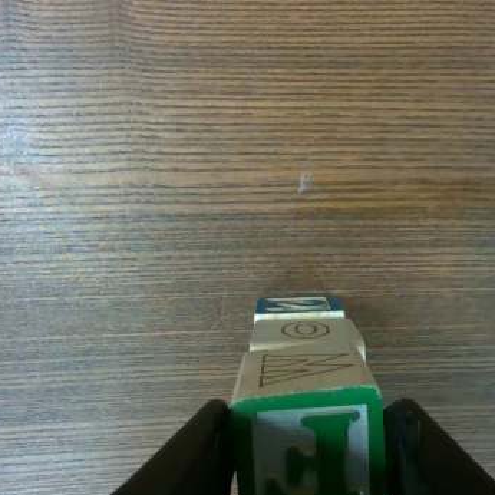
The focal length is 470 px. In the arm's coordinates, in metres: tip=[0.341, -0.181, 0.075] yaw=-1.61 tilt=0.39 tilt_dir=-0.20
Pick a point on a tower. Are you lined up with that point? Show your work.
Tower: at (303, 360)
Going straight down, the gripper lands at: (310, 424)
Gap right in the picture ≈ 0.000 m
Gap up in the picture ≈ 0.008 m
Picture right, in the arm's axes = (cos(yaw), sin(yaw)) = (cos(-1.61), sin(-1.61)) = (-0.039, -0.999)
Picture up, in the arm's axes = (-sin(yaw), cos(yaw)) = (0.999, -0.039)
Move = gap right × picture right + gap up × picture up = 0.000 × (-0.039, -0.999) + 0.008 × (0.999, -0.039) = (0.008, 0.000) m
Target = tip + move = (0.341, -0.181) + (0.008, 0.000) = (0.349, -0.181) m
Distance to move = √(0.008² + 0.000²) = 0.008 m
Lined up (within 0.02 m)? 0.008 < 0.02, so yes
